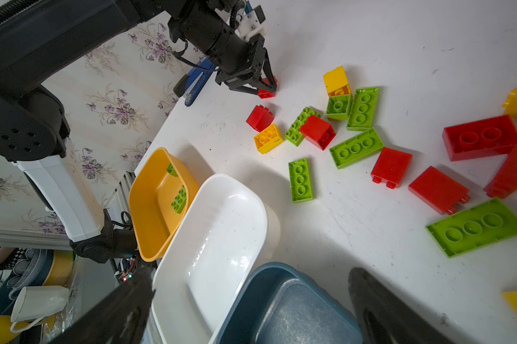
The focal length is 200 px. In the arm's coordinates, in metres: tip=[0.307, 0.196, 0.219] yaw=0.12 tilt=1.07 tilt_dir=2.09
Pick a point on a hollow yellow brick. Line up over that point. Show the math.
Hollow yellow brick: pixel (267, 139)
Going straight down, the gripper lands at: (345, 273)
Gap right in the image ≈ -0.088 m
Gap up in the image ≈ 0.210 m
Image right, in the arm's axes = (cos(yaw), sin(yaw)) = (cos(0.12), sin(0.12)) = (0.993, 0.120)
Image up, in the arm's axes = (-sin(yaw), cos(yaw)) = (-0.120, 0.993)
Move = gap right × image right + gap up × image up = -0.088 × (0.993, 0.120) + 0.210 × (-0.120, 0.993) = (-0.113, 0.198) m
Goal = tip + move = (0.307, 0.196) + (-0.113, 0.198) = (0.194, 0.394) m
Distance to move = √((-0.113)² + 0.198²) = 0.228 m
Already lined up (within 0.02 m)? 0.228 ≥ 0.02, so no
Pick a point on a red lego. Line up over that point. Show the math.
Red lego: pixel (434, 187)
Going straight down, the gripper lands at: (345, 273)
Gap right in the image ≈ 0.110 m
Gap up in the image ≈ 0.076 m
Image right, in the arm's axes = (cos(yaw), sin(yaw)) = (cos(0.12), sin(0.12)) = (0.993, 0.120)
Image up, in the arm's axes = (-sin(yaw), cos(yaw)) = (-0.120, 0.993)
Move = gap right × image right + gap up × image up = 0.110 × (0.993, 0.120) + 0.076 × (-0.120, 0.993) = (0.100, 0.089) m
Goal = tip + move = (0.307, 0.196) + (0.100, 0.089) = (0.407, 0.285) m
Distance to move = √(0.100² + 0.089²) = 0.134 m
Already lined up (within 0.02 m)? 0.134 ≥ 0.02, so no
